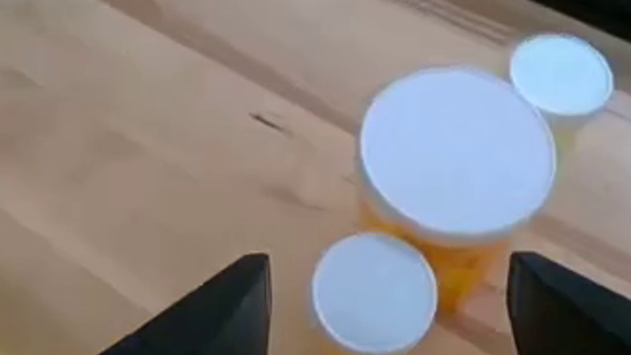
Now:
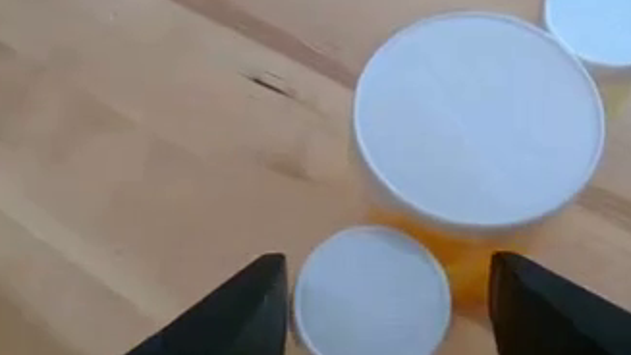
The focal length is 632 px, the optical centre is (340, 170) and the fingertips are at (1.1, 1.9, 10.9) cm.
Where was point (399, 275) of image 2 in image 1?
[395, 275]
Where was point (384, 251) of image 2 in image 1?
[384, 254]
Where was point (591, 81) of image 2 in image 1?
[546, 127]
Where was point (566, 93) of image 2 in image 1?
[528, 133]
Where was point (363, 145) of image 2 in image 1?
[367, 167]
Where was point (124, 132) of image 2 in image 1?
[137, 158]
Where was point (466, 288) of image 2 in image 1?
[450, 289]
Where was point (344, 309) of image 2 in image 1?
[350, 303]
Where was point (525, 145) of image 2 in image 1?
[496, 172]
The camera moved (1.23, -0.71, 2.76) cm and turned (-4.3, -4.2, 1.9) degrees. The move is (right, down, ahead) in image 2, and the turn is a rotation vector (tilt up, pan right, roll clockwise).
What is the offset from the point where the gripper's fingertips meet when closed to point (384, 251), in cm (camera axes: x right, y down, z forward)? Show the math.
Match in image 1: (384, 254)
Lens distortion: small
Corrected for the turn = (384, 254) rotated by (4.3, 4.2, -1.9) degrees = (432, 204)
Disparity in x = 432 - 384 = 48 px
Pixels from centre = 432 - 340 = 92 px
Depth = (focal length × move right - pixels from centre × move ahead) / disparity = (632 × 1.23 - 92 × 2.76) / 48 = (777.36 - 253.92) / 48 = 523.44 / 48 = 10.9 cm
Right of the camera = (x - centre x) × depth / focal length = (384 - 340) × 10.9 / 632 = 0.8 cm
Down from the camera = (y - centre y) × depth / focal length = (251 - 170) × 10.9 / 632 = 1.4 cm
From the fingertips = (right, down, depth) - fingertips = (0.8, 1.4, 10.9) - (1.1, 1.9, 10.9) = (-0.3, -0.5, 0.0) cm
Between the fingers? yes
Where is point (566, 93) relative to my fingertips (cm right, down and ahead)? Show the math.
Match in image 1: (528, 133)
Lens distortion: small
Corrected for the turn = (528, 133) rotated by (4.3, 4.2, -1.9) degrees = (579, 76)
Disparity in y = 76 - 93 = -17 px
Pixels from centre = 76 - 170 = -94 px
Depth = (focal length × move down - pixels from centre × move ahead) / disparity = (632 × (-0.71) - (-94) × 2.76) / (-17) = (-448.72 - (-259.44)) / (-17) = -189.28 / (-17) = 11.1 cm
Right of the camera = (x - centre x) × depth / focal length = (566 - 340) × 11.1 / 632 = 4.0 cm
Down from the camera = (y - centre y) × depth / focal length = (93 - 170) × 11.1 / 632 = -1.4 cm
From the fingertips = (right, down, depth) - fingertips = (4.0, -1.4, 11.1) - (1.1, 1.9, 10.9) = (2.9, -3.3, 0.2) cm
Between the fingers? no
